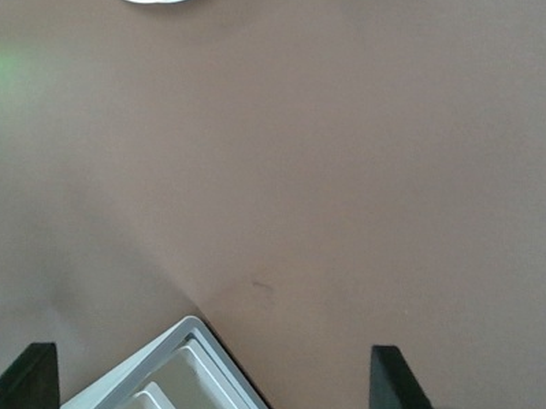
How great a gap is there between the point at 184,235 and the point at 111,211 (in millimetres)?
85

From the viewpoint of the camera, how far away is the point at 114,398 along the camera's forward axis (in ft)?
1.300

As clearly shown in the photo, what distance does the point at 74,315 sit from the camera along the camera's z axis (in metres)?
0.590

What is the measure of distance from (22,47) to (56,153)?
0.108 metres

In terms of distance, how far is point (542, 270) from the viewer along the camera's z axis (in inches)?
14.14

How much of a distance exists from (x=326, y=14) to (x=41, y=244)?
0.402 metres

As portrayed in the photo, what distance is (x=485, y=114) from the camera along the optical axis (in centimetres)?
34.2

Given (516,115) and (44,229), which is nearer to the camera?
(516,115)

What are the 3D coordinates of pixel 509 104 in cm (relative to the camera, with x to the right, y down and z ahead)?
(14.7, -6.3, 33.4)

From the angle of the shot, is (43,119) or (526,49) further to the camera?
(43,119)

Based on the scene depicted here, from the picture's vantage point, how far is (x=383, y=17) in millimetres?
347

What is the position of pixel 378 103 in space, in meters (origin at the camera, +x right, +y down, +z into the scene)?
(0.073, -0.070, 0.368)

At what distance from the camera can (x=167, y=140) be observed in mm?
456

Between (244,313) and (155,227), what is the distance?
0.114 m

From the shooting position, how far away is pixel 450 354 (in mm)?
408

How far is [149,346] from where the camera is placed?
0.477 meters

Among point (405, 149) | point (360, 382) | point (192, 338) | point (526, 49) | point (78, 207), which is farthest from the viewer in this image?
point (78, 207)

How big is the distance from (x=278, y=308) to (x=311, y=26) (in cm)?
23.5

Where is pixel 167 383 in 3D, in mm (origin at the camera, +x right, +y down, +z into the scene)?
(-89, 150, 449)

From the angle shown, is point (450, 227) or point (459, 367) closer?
point (450, 227)

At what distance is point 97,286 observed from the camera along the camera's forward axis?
55.7cm

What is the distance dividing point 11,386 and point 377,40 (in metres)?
0.306

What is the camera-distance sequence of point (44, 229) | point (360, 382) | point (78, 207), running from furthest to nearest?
point (44, 229), point (78, 207), point (360, 382)
